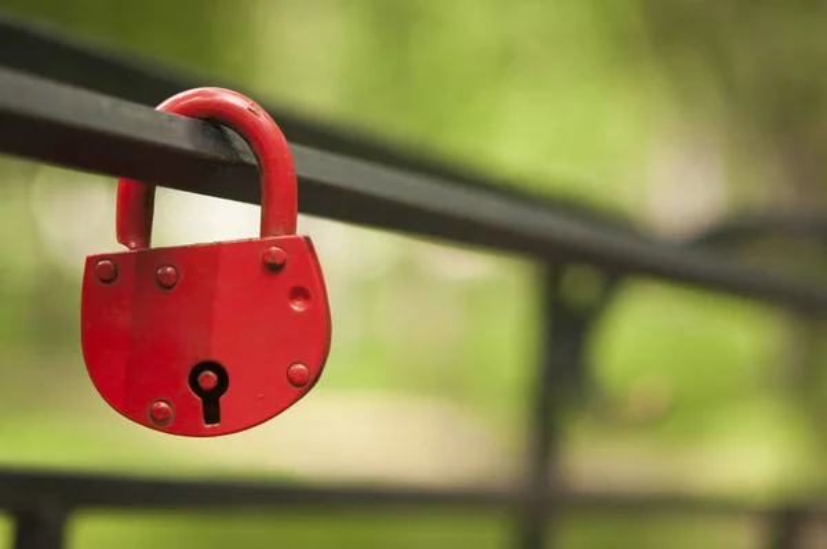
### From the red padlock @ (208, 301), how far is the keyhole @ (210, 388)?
That's roughly 0.022 metres.

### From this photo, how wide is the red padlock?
I'd put it at 0.064 metres.

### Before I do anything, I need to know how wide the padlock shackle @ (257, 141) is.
Probably around 0.048 metres.

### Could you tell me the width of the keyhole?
Looks like 0.010 metres.

